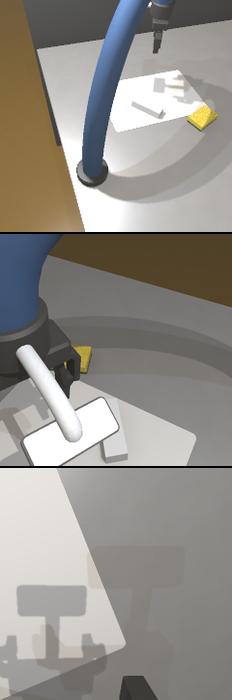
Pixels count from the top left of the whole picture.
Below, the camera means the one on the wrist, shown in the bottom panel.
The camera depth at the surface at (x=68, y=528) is 11.1 inches.
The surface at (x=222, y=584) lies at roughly 15.5 inches from the camera.
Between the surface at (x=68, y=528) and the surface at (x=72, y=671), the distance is 8.7 inches.
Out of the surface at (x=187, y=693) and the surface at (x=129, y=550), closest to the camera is the surface at (x=129, y=550).
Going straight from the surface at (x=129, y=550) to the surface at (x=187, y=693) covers 11.9 inches.
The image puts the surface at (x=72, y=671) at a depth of 14.6 inches.
